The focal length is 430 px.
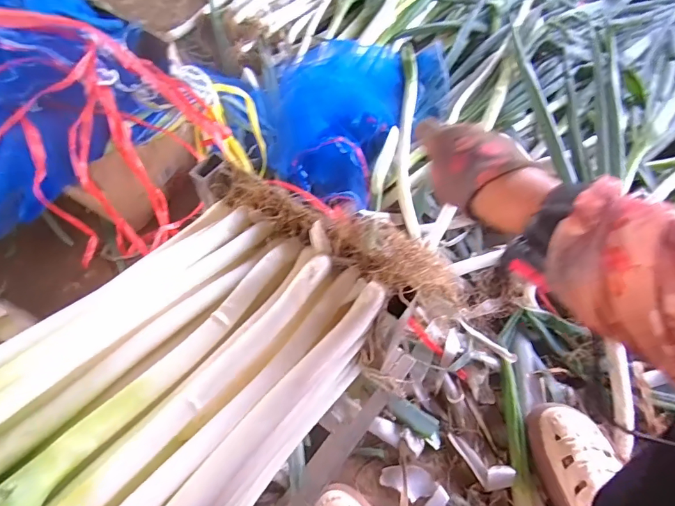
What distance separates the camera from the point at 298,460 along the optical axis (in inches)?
24.27

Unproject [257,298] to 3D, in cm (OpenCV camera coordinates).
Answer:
(-8.0, 4.5, 42.5)

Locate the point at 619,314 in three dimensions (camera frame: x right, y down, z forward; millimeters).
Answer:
(191, 42, 290)

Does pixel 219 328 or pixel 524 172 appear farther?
pixel 219 328

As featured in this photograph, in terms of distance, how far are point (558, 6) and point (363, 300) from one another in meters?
1.194

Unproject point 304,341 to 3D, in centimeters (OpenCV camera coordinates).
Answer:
(-3.1, 8.2, 39.9)

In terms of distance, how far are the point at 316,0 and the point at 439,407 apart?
106.1 cm

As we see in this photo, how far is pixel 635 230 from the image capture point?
0.894ft

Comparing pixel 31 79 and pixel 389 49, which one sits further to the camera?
pixel 389 49

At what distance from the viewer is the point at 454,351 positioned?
71.3 centimetres

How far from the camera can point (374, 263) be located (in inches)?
16.73

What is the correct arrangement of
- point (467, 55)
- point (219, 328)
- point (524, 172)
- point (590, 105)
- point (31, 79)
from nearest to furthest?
point (524, 172), point (219, 328), point (31, 79), point (590, 105), point (467, 55)

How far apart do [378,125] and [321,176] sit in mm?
169

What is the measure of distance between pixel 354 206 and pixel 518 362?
39.1 centimetres

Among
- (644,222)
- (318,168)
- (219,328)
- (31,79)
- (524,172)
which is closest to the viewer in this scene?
(644,222)

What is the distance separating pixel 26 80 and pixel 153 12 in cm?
72.5

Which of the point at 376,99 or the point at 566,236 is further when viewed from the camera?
the point at 376,99

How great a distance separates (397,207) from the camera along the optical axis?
2.775ft

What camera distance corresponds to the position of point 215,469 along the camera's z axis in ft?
1.056

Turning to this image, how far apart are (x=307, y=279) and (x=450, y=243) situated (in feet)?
1.619

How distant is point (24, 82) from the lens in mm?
629

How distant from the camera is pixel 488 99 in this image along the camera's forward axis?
91.2cm

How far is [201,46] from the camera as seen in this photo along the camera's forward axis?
1.161 metres
